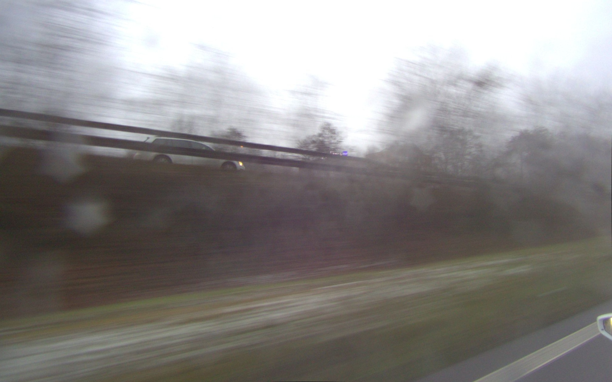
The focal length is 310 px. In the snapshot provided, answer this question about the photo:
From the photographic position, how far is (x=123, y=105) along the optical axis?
21.0 feet

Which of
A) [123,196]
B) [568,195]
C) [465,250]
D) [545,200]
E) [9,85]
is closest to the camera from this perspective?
[9,85]

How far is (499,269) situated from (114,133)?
8.38 meters

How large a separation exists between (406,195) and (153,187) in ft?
27.7

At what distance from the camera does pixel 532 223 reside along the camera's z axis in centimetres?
1481

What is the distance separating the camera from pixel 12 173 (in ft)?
19.3

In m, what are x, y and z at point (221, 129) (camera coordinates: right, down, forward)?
(-2.17, -1.54, 7.83)

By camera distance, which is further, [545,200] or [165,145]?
[545,200]

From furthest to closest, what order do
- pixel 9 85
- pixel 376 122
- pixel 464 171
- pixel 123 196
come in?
pixel 464 171, pixel 376 122, pixel 123 196, pixel 9 85

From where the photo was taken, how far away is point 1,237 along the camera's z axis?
6.20 metres

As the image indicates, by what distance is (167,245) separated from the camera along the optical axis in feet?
24.5

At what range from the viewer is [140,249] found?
7.10 meters

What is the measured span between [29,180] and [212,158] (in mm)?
3981

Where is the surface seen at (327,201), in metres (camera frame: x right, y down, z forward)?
(0.67, 0.28, 10.84)

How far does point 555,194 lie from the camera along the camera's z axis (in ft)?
47.9

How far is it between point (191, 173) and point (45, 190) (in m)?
2.90

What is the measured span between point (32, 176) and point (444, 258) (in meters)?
10.2

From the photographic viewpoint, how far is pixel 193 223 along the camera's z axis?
7.79 m

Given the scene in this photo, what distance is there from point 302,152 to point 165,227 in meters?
4.37

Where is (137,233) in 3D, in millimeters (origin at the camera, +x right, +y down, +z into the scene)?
(-3990, 900, 7344)

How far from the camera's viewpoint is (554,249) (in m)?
9.08

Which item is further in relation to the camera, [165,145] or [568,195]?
[568,195]

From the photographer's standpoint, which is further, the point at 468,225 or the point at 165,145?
the point at 468,225
